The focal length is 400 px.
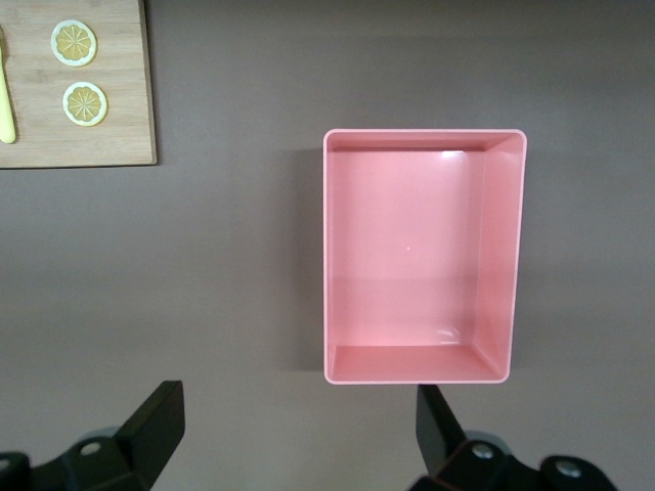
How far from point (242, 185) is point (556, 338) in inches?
20.98

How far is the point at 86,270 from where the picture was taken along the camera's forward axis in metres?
0.59

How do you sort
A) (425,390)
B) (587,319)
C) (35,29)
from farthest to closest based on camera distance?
(587,319), (35,29), (425,390)

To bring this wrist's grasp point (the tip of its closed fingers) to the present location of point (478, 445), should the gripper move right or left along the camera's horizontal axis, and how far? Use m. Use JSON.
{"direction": "right", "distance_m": 0.051}

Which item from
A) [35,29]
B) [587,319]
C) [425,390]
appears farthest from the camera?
[587,319]

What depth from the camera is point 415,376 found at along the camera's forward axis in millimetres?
522

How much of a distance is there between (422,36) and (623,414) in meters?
0.66

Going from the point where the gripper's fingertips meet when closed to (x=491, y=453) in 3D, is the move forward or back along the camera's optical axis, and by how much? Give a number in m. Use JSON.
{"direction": "back", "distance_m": 0.063}

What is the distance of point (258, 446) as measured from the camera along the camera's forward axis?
640 millimetres

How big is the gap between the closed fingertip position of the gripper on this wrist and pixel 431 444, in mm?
57

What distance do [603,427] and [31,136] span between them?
0.97 meters

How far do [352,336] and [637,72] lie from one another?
0.55m

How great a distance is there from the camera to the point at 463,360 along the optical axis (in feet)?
1.86

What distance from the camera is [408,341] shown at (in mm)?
612

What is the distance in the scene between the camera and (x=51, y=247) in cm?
58.5

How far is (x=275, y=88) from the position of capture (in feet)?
1.81

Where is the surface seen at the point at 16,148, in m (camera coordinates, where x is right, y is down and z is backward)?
(-0.437, -0.137, -0.548)

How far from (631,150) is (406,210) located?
334 mm

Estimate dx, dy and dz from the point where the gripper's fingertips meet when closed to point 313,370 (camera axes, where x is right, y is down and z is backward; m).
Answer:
(-0.015, 0.134, -0.456)

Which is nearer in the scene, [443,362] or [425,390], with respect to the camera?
[425,390]

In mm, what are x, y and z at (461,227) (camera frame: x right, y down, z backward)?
(193, -29, -584)

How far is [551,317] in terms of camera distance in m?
0.60

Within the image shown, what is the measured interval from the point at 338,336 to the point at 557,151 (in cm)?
42.0

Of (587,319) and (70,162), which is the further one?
(587,319)

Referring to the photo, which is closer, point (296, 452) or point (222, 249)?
point (222, 249)

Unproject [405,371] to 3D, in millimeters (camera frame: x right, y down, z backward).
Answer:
(102, 169, -534)

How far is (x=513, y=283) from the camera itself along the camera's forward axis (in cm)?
49.5
